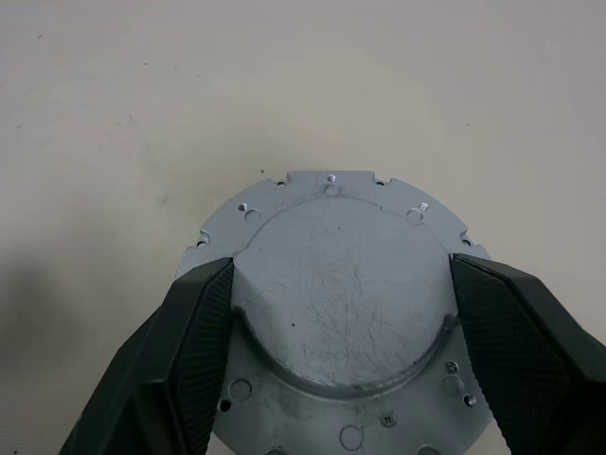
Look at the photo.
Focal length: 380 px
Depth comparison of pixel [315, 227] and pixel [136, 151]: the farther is pixel [136, 151].
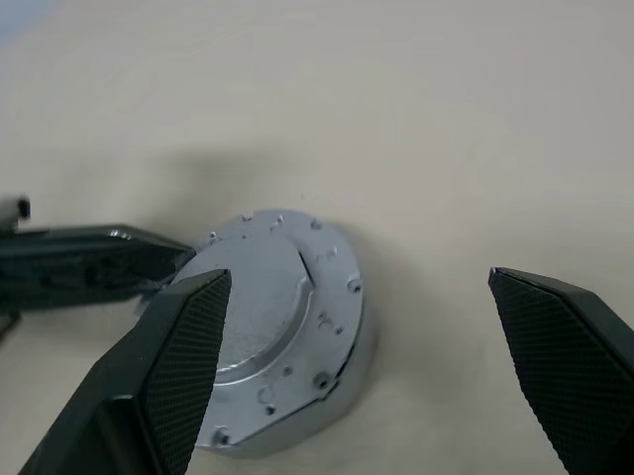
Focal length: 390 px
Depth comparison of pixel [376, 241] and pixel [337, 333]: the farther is pixel [376, 241].
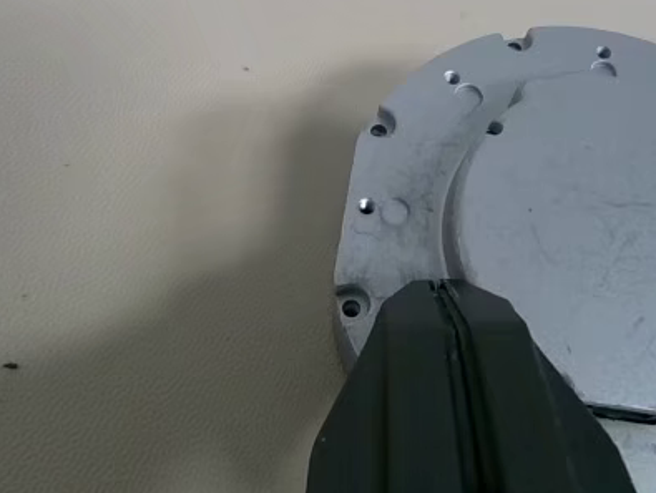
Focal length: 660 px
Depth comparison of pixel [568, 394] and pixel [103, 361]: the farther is pixel [103, 361].
